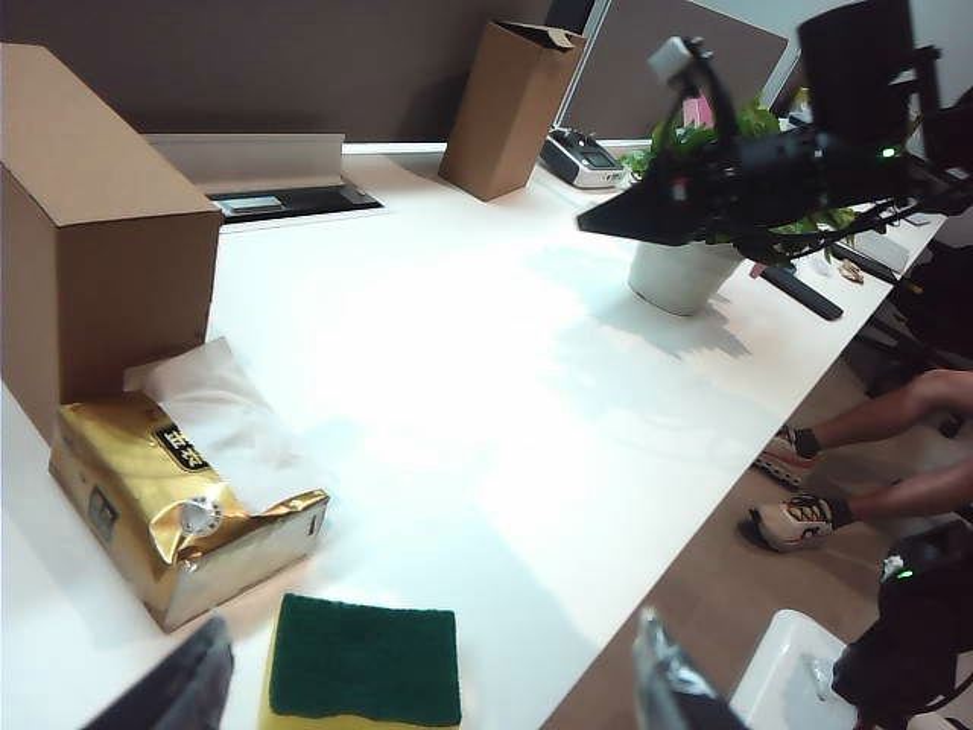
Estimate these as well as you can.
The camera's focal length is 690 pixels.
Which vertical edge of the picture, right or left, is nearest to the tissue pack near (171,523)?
left
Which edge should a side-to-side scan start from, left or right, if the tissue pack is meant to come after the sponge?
right
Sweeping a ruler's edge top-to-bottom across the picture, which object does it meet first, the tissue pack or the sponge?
the tissue pack
